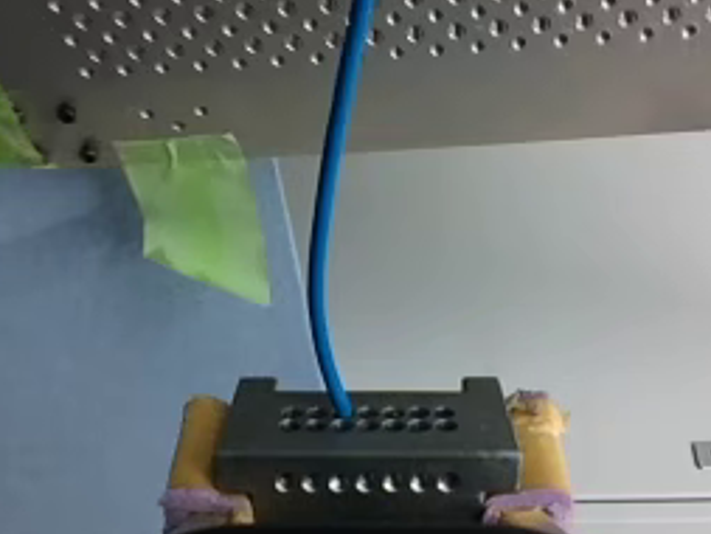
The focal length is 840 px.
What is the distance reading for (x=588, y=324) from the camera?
710mm

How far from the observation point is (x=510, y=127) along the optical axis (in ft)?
1.526

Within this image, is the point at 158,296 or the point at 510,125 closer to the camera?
the point at 510,125

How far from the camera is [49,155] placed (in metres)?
0.493

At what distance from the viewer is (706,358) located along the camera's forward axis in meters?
0.738

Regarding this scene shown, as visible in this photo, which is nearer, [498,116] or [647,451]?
[498,116]

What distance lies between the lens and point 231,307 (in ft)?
2.019

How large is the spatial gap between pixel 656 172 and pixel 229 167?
27.2cm

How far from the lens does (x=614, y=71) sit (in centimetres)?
43.2

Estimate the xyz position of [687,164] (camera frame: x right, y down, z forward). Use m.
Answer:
(0.209, -0.064, 0.538)

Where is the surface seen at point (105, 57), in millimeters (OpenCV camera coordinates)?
(-127, -106, 437)

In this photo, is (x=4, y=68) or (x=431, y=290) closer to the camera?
(x=4, y=68)

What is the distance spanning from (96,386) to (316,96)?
339 millimetres

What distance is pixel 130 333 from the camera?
0.631 metres

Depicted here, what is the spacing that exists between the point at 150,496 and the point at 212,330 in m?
0.215

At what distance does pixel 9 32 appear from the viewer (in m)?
0.426

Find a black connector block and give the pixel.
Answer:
[366, 473]

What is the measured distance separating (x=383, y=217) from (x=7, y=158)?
255mm

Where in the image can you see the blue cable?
(324, 226)
